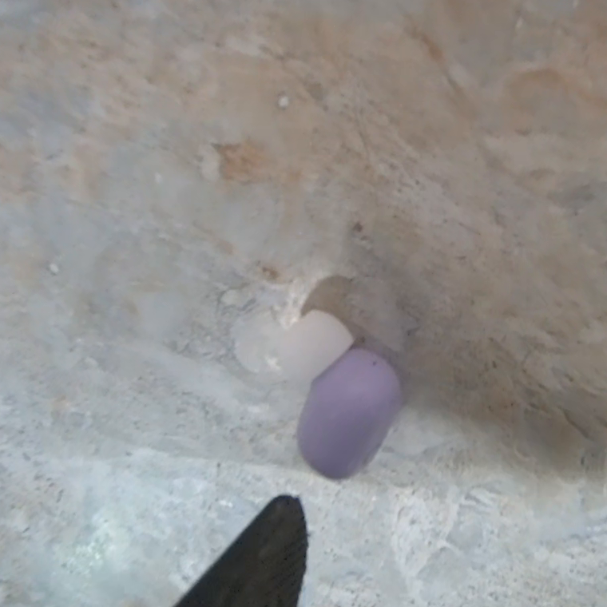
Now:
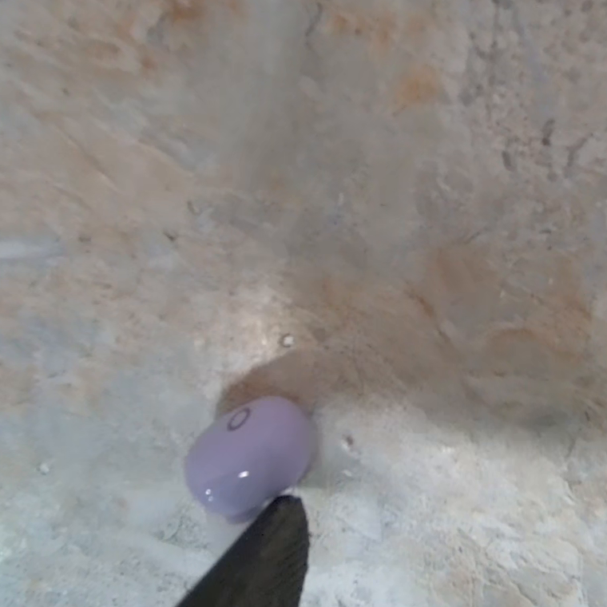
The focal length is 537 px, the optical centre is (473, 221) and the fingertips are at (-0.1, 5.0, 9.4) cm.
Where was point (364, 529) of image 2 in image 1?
[385, 339]
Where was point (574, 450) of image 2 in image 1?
out of view
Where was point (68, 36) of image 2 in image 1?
out of view
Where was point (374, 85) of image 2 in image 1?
out of view
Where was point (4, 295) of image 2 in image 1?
out of view
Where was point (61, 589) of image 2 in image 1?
[84, 409]
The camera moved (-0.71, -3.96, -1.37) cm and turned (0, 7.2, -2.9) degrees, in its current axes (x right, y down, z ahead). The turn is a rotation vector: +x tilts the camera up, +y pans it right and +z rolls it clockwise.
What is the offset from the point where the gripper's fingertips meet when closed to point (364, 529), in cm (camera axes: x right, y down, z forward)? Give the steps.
Same point in image 1: (385, 339)
Lens distortion: small
With the camera's turn undone = (385, 339) rotated by (0, -7.2, 2.9) degrees = (308, 336)
Disparity in y = 336 - 529 = -193 px
Pixels from centre = 336 - 221 = 115 px
Depth = (focal length * move down - pixels from centre * move ahead) / disparity = (537 * (-3.96) - 115 * (-1.37)) / (-193) = (-2126.52 - (-157.55)) / (-193) = -1968.97 / (-193) = 10.2 cm
Right of the camera: about -2.0 cm
Down from the camera: about 5.5 cm
From the fingertips = (right, down, depth) - fingertips = (-2.0, 5.5, 10.2) - (-0.1, 5.0, 9.4) = (-1.9, 0.5, 0.8) cm
Would the fingertips close on that exact spot? maybe
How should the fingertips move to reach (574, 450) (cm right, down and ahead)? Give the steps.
Same point in image 1: out of view, so can't triangulate
Depth: about 10.6 cm
Right of the camera: about 2.0 cm
Down from the camera: about 4.2 cm
From the fingertips = (right, down, depth) - fingertips = (2.0, 4.2, 10.6) - (-0.1, 5.0, 9.4) = (2.1, -0.8, 1.2) cm
Would the fingertips close on that exact spot? maybe
